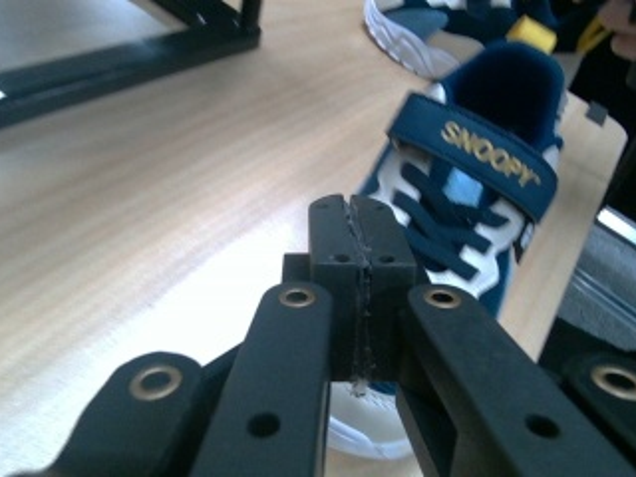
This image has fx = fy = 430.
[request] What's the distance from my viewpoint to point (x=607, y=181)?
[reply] From the viewpoint of this photo, point (x=607, y=181) is 37.2 cm away.
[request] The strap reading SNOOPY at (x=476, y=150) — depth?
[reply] The strap reading SNOOPY at (x=476, y=150) has a depth from the camera of 16.5 cm.
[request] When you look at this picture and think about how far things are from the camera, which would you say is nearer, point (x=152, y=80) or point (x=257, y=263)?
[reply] Between point (x=152, y=80) and point (x=257, y=263), the one closer to the camera is point (x=257, y=263).
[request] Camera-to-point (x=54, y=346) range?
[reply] The distance from the camera to point (x=54, y=346) comes out to 16.3 cm.
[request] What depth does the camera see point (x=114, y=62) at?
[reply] Along the camera's viewing axis, point (x=114, y=62) is 26.2 cm out.
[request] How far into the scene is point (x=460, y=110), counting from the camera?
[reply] From where the picture was taken, point (x=460, y=110) is about 16.7 cm away.
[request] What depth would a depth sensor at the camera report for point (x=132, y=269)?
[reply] Point (x=132, y=269) is at a depth of 19.2 cm.
